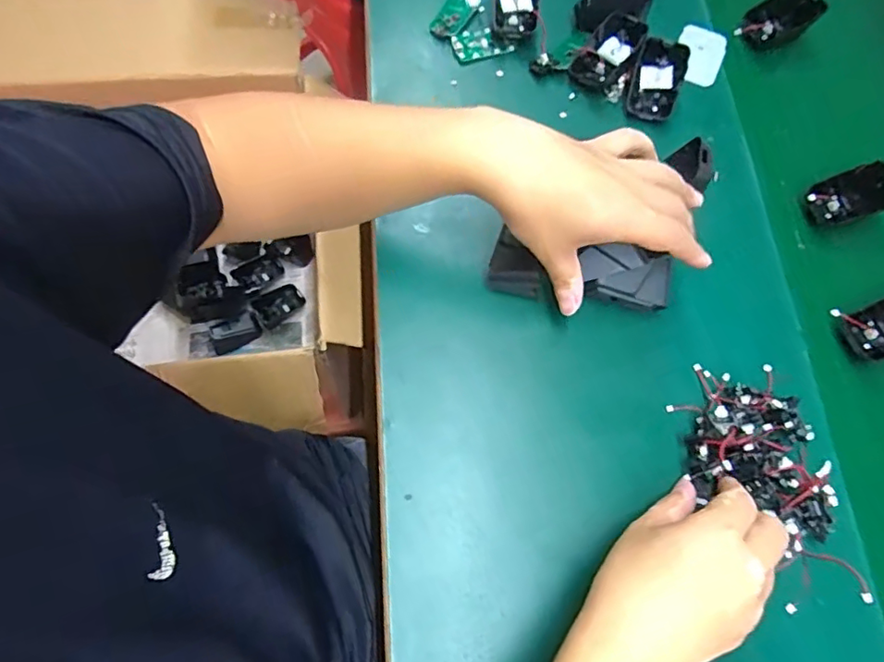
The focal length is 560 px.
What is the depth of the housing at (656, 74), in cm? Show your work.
Opposite edges: (668, 41), (641, 120)
Actual span ≈ 7.8 cm
Apparent span = sqrt((668 - 641)^2 + (120 - 41)^2) = 83 px
Distance from the camera = focal length * actual span / apparent span = 560 * 7.8 / 83 = 52.6 cm
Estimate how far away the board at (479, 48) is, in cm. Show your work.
Opposite edges: (455, 58), (515, 43)
Actual span ≈ 6.0 cm
Apparent span = sqrt((515 - 455)^2 + (58 - 43)^2) = 62 px
Distance from the camera = focal length * actual span / apparent span = 560 * 6.0 / 62 = 54.2 cm
